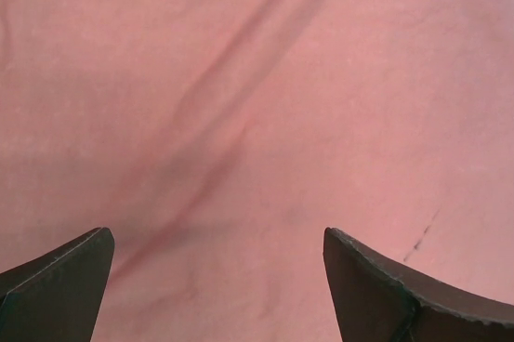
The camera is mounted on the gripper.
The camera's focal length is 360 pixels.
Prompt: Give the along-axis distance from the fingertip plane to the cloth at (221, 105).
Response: 98 millimetres

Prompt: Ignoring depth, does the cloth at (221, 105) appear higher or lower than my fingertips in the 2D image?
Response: higher

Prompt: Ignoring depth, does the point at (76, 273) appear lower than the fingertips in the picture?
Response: yes

